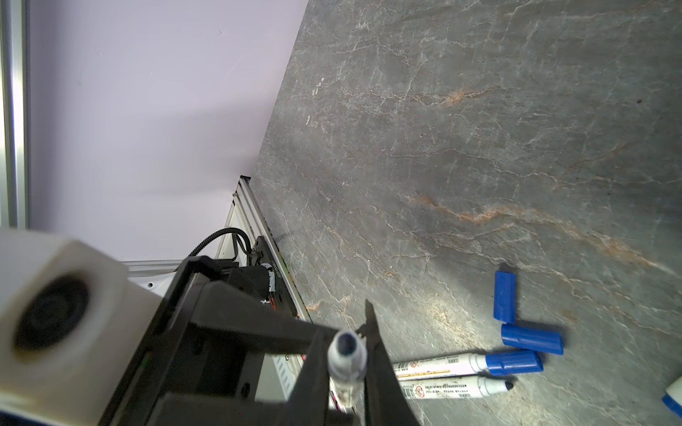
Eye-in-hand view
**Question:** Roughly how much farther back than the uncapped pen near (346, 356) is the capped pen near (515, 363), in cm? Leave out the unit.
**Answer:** 10

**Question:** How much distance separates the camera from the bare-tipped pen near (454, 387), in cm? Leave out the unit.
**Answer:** 20

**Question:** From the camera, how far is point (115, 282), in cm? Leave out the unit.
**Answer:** 8

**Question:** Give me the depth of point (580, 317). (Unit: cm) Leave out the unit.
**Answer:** 16

